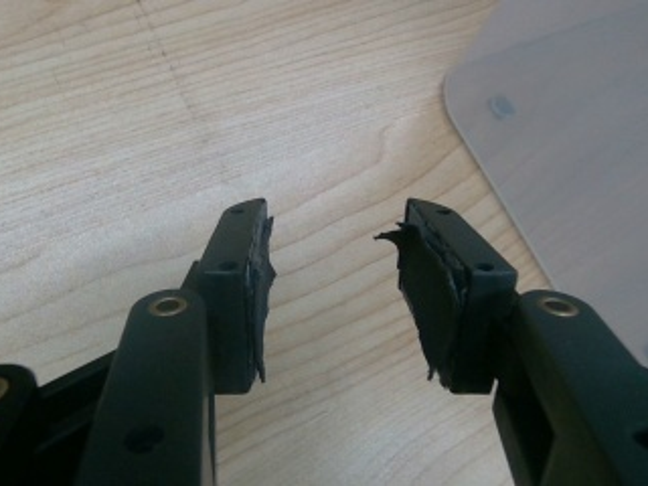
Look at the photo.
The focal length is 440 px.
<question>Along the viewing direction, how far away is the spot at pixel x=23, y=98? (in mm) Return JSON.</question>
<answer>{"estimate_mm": 149}</answer>
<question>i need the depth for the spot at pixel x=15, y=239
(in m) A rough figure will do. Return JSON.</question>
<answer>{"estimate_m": 0.13}</answer>
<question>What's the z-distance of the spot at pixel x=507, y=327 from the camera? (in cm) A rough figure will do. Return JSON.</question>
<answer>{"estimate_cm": 8}</answer>
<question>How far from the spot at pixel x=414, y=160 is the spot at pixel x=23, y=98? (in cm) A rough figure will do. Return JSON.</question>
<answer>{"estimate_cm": 15}</answer>
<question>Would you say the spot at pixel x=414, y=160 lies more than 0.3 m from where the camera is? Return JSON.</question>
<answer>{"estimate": false}</answer>
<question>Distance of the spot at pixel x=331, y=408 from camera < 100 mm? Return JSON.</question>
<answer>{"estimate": false}</answer>
